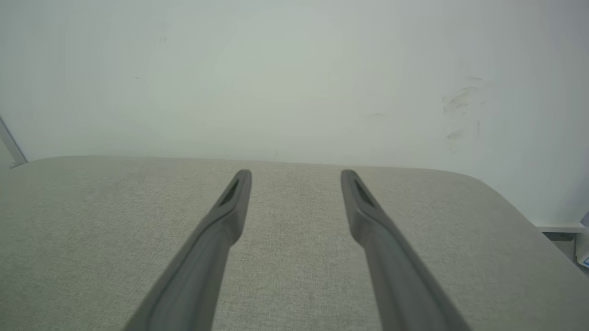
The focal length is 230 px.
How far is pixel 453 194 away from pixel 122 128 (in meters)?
0.873

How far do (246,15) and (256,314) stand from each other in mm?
569

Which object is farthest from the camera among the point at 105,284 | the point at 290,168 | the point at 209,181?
the point at 290,168

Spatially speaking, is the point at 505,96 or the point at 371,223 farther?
the point at 505,96

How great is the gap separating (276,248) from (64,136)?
2.916ft

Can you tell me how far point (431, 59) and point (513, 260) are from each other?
43.7 cm

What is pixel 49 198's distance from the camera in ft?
1.225

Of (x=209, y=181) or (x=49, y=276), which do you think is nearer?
(x=49, y=276)

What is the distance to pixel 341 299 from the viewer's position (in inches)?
8.98

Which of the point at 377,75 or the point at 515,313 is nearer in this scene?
the point at 515,313

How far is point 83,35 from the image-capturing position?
22.08 inches

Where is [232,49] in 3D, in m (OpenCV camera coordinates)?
(-0.149, -0.275, 0.545)

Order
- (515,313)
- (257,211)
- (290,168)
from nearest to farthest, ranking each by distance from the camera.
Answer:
(515,313) < (257,211) < (290,168)

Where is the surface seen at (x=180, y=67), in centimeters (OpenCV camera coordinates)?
(-29.2, -24.6, 57.7)

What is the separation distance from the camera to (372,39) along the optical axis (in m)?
0.505

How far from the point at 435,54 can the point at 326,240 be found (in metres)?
0.496

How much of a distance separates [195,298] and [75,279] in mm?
306

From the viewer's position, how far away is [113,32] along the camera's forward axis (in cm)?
55.2

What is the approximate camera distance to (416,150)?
615mm

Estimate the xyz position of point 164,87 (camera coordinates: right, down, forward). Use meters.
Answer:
(-0.350, -0.206, 0.606)

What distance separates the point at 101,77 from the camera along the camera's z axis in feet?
2.007

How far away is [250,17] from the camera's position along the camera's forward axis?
0.510 meters

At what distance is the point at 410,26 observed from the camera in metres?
0.485
